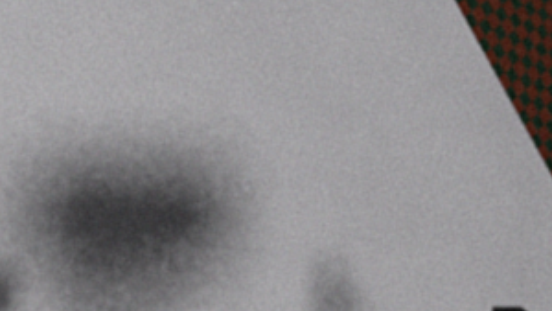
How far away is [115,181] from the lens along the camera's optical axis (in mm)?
213

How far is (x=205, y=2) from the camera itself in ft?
0.793

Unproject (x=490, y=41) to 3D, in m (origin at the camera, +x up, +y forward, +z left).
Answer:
(0.267, 1.483, -0.504)

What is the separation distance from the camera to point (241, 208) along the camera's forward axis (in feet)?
0.775

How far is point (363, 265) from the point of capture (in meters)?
0.260

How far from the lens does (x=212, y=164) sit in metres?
0.233

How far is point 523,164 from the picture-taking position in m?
0.317

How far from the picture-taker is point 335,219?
0.843 feet

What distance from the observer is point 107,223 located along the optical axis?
210mm

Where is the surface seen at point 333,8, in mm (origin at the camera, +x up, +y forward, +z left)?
(65, 272, -25)

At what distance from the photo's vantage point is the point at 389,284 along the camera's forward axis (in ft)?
0.871
